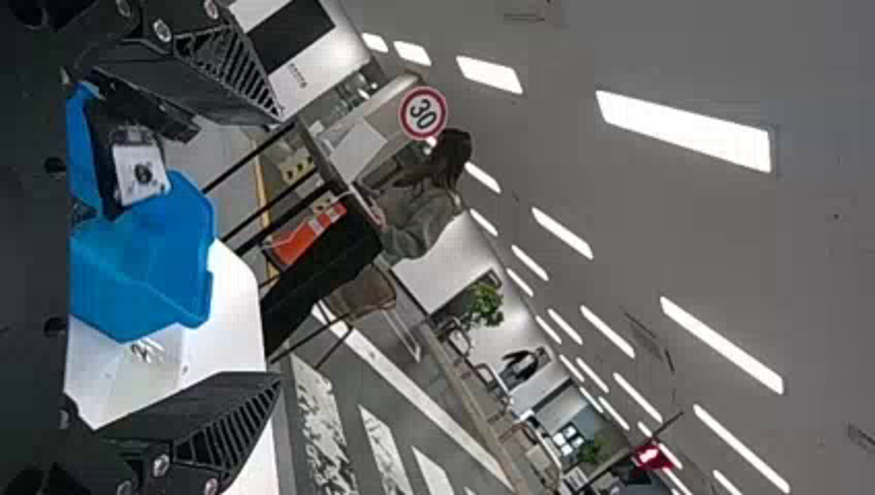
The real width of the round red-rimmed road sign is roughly 1.4 feet.
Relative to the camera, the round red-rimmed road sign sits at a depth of 12.6 feet.
